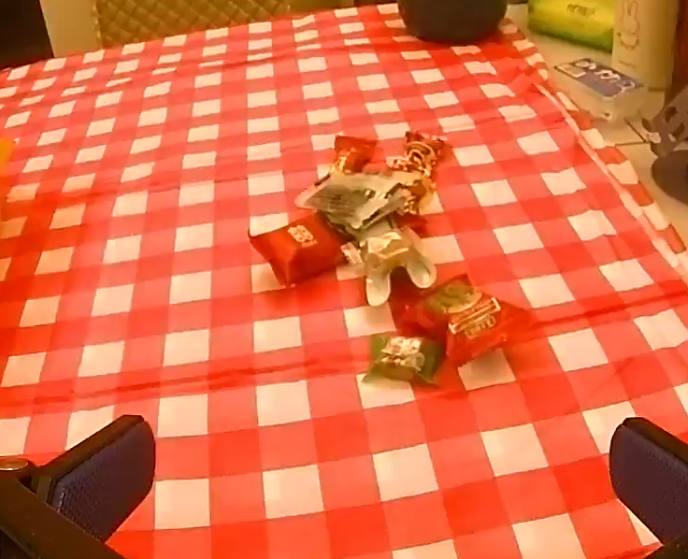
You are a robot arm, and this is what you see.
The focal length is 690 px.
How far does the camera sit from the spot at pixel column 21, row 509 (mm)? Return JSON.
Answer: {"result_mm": 80}
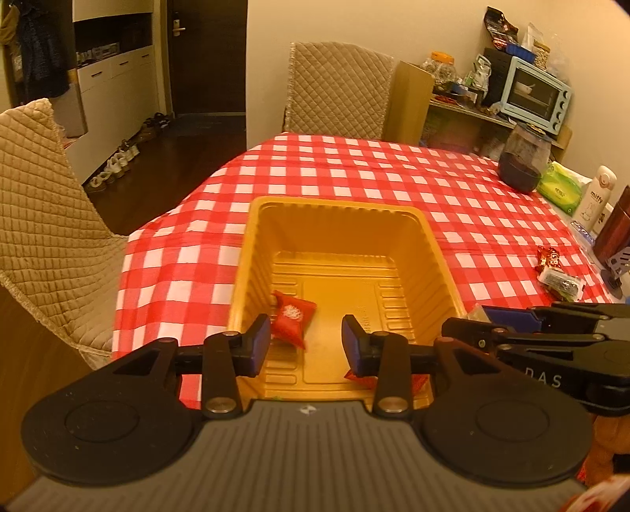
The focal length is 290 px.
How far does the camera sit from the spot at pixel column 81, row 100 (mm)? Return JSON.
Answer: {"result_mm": 1366}
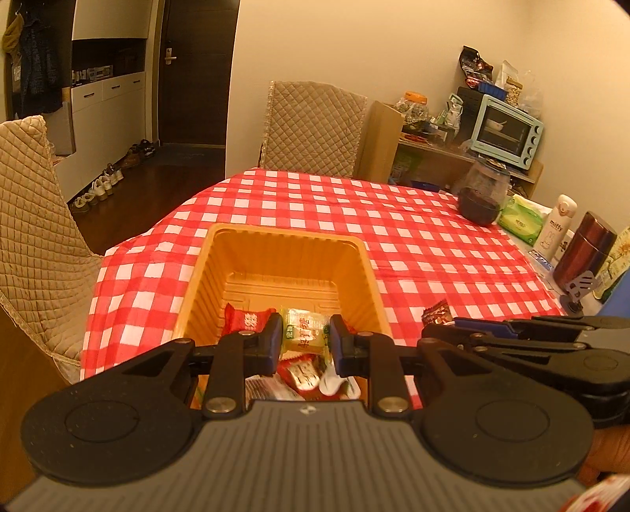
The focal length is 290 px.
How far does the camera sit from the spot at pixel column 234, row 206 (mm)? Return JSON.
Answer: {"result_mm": 564}
